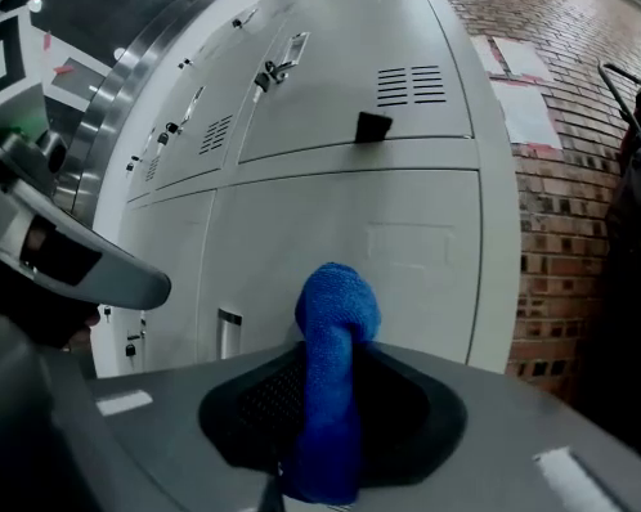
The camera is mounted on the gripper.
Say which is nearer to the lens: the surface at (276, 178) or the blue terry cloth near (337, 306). In this photo, of the surface at (276, 178) and the blue terry cloth near (337, 306), the one closer to the camera is the blue terry cloth near (337, 306).
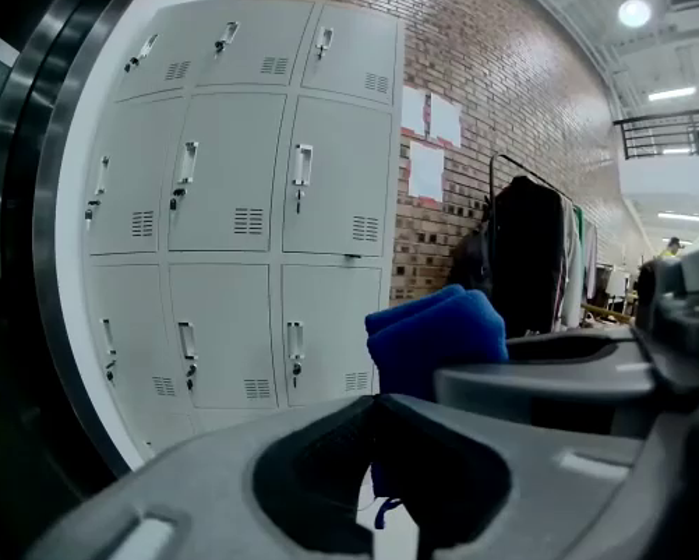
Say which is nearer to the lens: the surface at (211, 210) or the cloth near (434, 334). In this photo, of the surface at (211, 210) and the cloth near (434, 334), the one closer to the camera is the cloth near (434, 334).
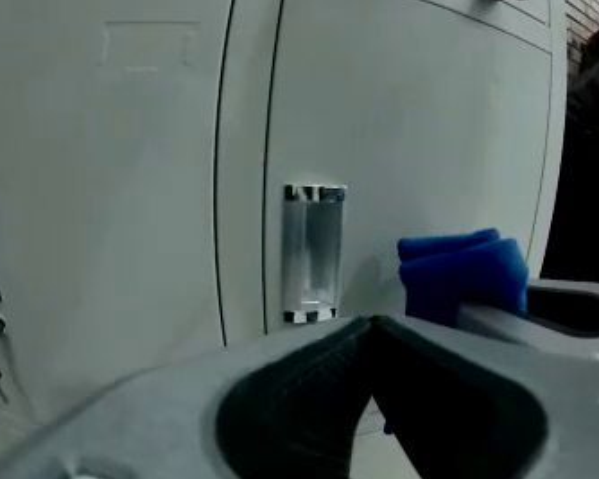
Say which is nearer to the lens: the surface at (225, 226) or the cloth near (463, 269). In this photo, of the surface at (225, 226) and the cloth near (463, 269), the one closer to the camera is the cloth near (463, 269).
